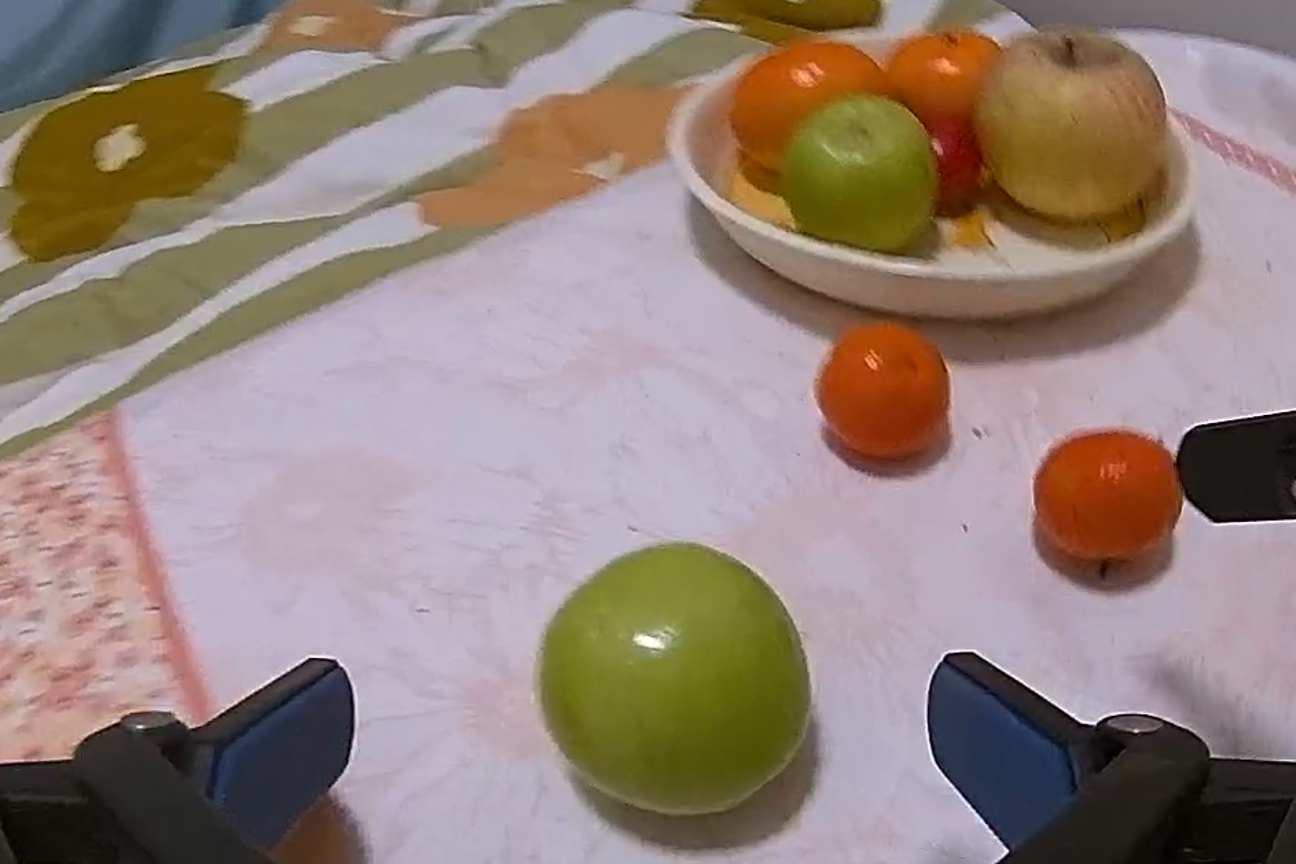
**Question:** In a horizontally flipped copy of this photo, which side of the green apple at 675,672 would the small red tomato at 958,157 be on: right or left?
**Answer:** left

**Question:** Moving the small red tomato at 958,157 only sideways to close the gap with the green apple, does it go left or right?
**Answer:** left

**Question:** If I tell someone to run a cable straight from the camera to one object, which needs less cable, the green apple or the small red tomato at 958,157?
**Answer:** the green apple

